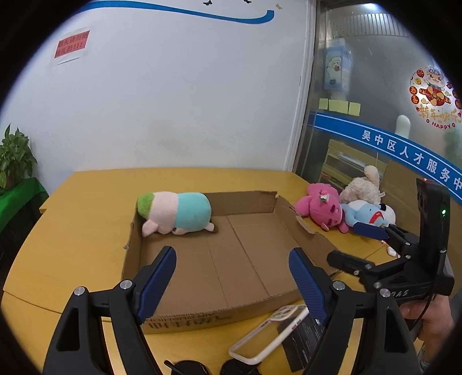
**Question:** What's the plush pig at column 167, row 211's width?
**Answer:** roughly 10.3 cm

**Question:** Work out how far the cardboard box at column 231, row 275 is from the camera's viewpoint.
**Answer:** Around 35.7 cm.

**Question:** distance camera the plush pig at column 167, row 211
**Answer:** Maybe 38.9 cm.

